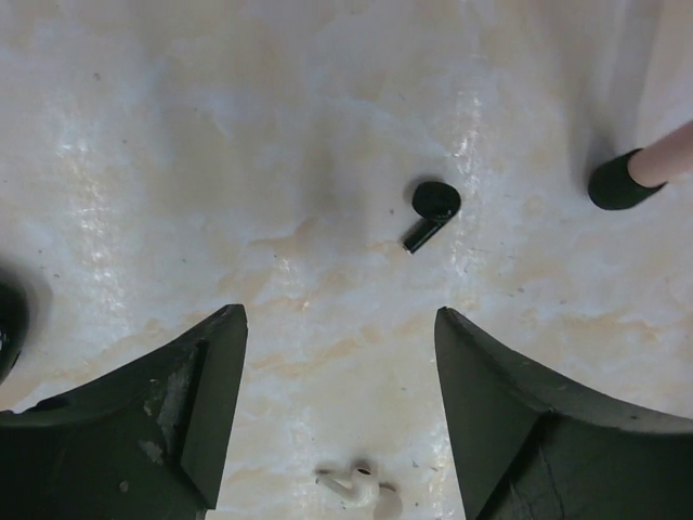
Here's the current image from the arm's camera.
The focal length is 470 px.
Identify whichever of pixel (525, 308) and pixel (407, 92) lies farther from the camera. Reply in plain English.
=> Pixel (525, 308) is deeper.
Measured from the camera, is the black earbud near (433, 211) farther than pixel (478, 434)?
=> Yes
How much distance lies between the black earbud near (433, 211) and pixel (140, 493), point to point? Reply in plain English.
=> 13.7 cm
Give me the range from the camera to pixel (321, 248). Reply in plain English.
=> It's 19.2 cm away.
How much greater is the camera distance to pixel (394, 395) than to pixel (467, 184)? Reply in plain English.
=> 3.8 cm farther.
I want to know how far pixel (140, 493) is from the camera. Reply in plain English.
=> 7.3 cm or so.
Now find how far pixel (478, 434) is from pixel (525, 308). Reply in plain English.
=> 12.4 cm
